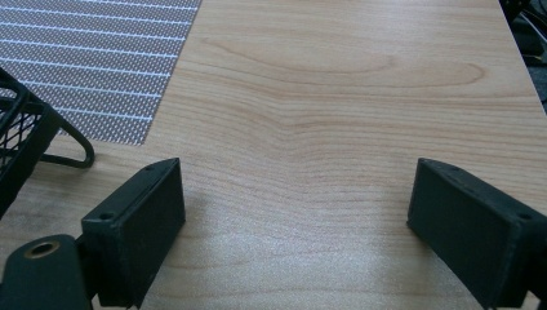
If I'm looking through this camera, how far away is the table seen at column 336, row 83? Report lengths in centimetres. Approx. 13.3 cm.
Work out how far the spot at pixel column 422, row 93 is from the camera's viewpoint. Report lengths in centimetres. Approx. 13.1 cm.
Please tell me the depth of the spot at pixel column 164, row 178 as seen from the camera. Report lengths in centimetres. Approx. 7.9 cm.
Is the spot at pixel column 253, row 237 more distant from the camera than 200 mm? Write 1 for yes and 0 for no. 0
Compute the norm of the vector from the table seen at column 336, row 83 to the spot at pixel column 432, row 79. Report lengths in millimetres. Approx. 47 mm.
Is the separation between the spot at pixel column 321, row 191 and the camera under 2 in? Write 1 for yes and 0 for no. 0
